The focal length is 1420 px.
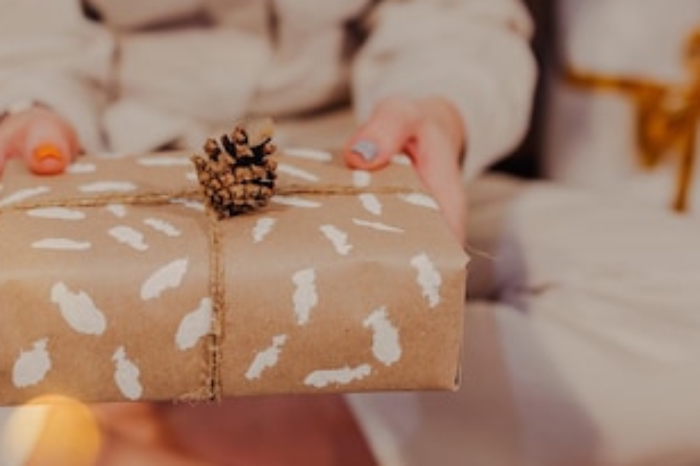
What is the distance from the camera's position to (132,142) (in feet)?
3.55

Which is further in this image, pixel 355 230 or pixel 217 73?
pixel 217 73

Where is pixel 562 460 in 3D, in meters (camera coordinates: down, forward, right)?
(0.17, 1.05, 0.15)

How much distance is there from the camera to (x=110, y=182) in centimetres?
77

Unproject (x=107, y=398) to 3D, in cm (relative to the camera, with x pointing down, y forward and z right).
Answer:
(8, 71, -12)

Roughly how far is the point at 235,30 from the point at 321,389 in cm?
48

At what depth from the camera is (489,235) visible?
1.10m

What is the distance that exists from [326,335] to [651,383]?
0.40 meters

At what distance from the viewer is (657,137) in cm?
151

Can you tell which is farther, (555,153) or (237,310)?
(555,153)

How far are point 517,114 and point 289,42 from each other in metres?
0.20

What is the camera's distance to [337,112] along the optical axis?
1.18 m

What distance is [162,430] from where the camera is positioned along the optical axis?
1084 millimetres

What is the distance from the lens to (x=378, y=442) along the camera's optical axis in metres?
1.03

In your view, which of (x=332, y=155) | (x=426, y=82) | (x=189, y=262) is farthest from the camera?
(x=426, y=82)

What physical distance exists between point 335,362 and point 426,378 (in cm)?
5

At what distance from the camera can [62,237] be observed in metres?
0.70

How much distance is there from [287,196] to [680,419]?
418 mm

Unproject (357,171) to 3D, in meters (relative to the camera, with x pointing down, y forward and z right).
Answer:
(-0.03, 0.80, 0.00)

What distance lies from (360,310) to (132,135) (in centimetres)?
44

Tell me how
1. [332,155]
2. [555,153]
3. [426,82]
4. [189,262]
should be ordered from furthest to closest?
1. [555,153]
2. [426,82]
3. [332,155]
4. [189,262]

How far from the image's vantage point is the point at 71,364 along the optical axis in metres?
0.69

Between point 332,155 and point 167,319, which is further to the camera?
point 332,155
